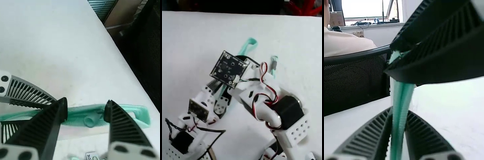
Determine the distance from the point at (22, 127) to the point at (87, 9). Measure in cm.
48.9 cm
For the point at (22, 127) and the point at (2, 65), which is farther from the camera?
The point at (2, 65)
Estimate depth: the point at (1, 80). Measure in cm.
14.1 cm
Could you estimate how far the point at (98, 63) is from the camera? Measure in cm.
44.1 cm
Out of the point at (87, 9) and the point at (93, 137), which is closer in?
The point at (93, 137)
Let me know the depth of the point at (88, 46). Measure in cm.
44.8 cm
